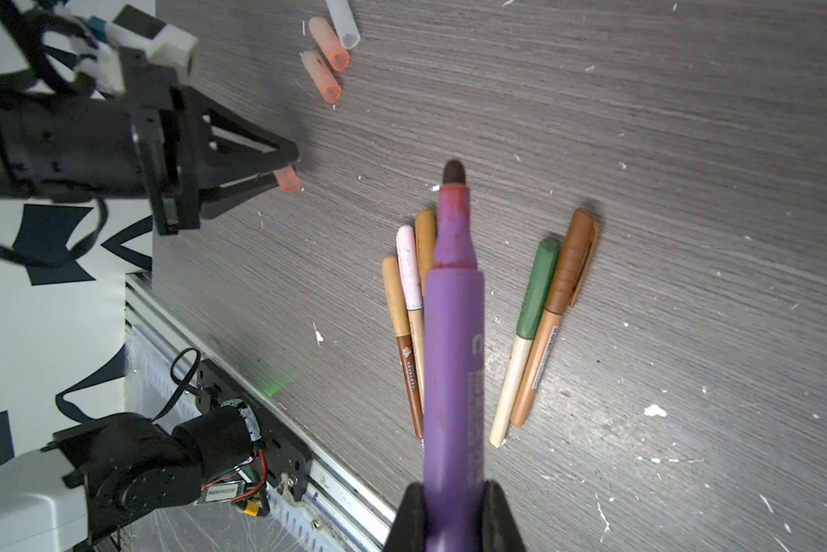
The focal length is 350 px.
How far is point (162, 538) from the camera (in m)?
0.594
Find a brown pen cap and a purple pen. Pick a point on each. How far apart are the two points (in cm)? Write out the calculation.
Brown pen cap: at (584, 227), depth ≈ 19.8 cm
Purple pen: at (455, 281), depth ≈ 7.3 cm
Difference in the image plane ≈ 7.9 cm
Depth difference = 19.8 - 7.3 = 12.5 cm
Straight-line distance = √(difference in the image plane² + depth difference²) = √(7.9² + 12.5²) = 14.8 cm
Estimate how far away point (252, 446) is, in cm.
38.9
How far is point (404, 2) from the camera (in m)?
0.249
